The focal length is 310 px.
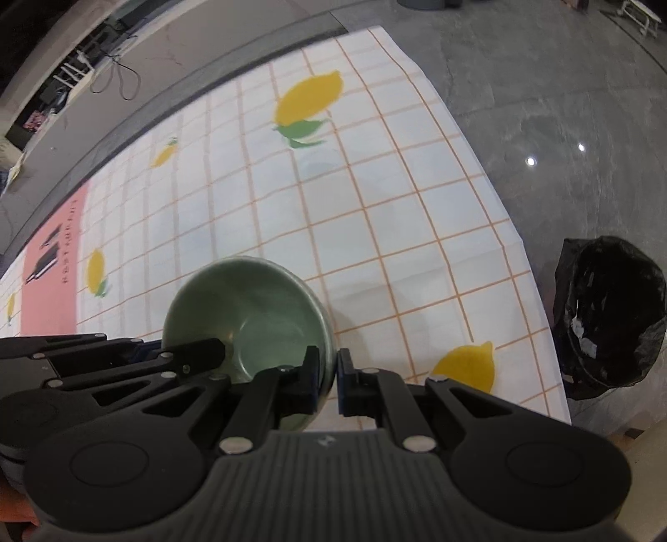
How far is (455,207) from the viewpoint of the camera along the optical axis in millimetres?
242

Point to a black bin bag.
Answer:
(609, 313)

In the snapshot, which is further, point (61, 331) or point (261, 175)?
point (61, 331)

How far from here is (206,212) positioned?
30.8 cm

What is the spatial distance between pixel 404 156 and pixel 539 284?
504 millimetres

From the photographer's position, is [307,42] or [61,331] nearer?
[61,331]

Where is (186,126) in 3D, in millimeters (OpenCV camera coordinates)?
(-194, -213, 362)

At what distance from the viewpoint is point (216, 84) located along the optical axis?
1.006m

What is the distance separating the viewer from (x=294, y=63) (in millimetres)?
340

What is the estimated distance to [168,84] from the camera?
108.8cm

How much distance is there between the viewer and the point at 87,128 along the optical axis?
1.061 m

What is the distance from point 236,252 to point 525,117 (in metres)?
0.853

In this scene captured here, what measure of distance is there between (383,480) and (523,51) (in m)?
1.265

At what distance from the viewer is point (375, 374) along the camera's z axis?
9.8cm

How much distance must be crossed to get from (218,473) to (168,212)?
34.5cm

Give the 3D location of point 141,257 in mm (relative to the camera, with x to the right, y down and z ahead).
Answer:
(-220, -28, 322)

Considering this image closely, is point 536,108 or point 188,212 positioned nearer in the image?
point 188,212

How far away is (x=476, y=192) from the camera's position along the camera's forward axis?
0.240 meters
